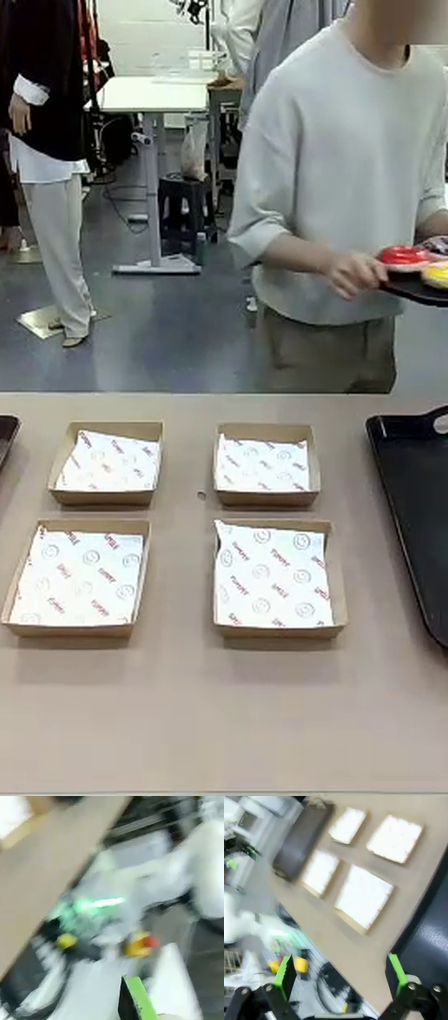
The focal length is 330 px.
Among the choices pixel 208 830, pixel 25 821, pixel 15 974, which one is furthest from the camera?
pixel 208 830

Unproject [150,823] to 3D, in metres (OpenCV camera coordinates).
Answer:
(0.315, -0.644, 2.474)

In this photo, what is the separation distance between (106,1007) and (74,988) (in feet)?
0.53

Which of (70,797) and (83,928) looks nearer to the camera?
(70,797)

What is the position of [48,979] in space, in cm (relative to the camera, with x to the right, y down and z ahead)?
(-14.0, 16.2, 71.6)

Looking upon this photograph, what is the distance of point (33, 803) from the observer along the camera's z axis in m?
0.53

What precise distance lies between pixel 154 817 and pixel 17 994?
2089 millimetres

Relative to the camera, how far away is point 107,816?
0.78m

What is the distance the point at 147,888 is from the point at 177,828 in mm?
1828

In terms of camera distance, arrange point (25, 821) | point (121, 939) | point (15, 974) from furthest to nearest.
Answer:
point (121, 939) → point (15, 974) → point (25, 821)

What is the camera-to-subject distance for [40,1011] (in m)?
0.68

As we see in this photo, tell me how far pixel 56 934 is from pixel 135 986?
618mm

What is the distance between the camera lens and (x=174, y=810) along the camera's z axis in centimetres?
241.1

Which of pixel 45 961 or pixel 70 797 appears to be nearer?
pixel 70 797

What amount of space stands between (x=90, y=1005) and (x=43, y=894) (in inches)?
16.52

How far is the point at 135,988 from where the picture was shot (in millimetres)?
126

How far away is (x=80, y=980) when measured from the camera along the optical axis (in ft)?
2.68

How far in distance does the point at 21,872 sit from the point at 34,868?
0.03 metres

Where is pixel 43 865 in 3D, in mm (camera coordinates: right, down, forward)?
(-115, -72, 543)

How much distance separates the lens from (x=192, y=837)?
0.85 m

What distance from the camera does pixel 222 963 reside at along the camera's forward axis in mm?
3534

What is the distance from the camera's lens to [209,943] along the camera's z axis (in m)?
3.81

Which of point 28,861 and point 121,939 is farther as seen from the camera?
point 121,939
